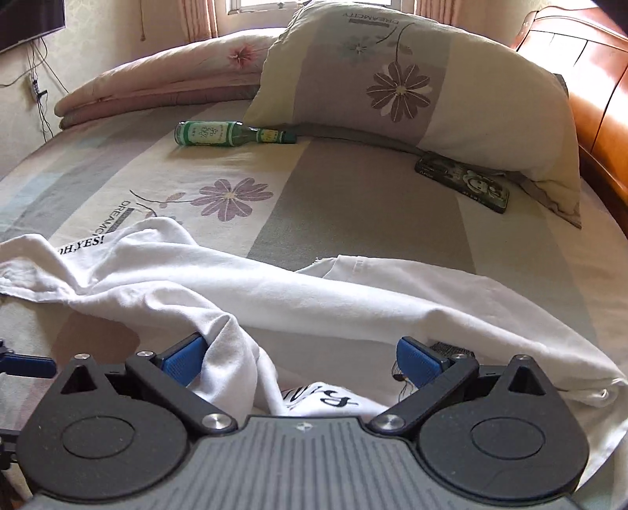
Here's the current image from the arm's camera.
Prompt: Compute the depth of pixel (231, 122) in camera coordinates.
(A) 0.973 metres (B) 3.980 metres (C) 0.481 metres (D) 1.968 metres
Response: (C)

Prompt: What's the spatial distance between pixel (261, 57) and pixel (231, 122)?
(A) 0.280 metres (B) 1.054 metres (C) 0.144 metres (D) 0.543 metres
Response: (A)

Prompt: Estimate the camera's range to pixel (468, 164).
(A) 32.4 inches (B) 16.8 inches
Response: (B)

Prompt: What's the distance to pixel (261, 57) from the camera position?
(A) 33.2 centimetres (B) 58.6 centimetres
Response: (B)

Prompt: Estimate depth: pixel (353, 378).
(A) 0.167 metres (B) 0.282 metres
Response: (A)

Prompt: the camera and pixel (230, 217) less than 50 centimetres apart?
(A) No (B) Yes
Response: (B)

